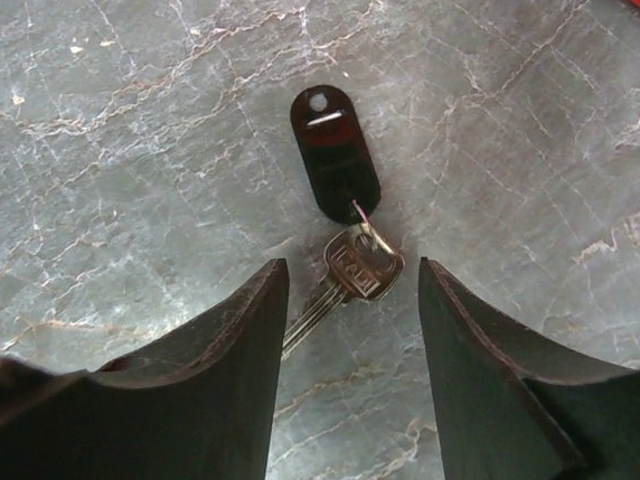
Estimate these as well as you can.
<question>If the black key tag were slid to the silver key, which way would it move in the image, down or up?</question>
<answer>Down.</answer>
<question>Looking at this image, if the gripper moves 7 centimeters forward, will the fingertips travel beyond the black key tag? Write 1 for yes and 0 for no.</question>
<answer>1</answer>
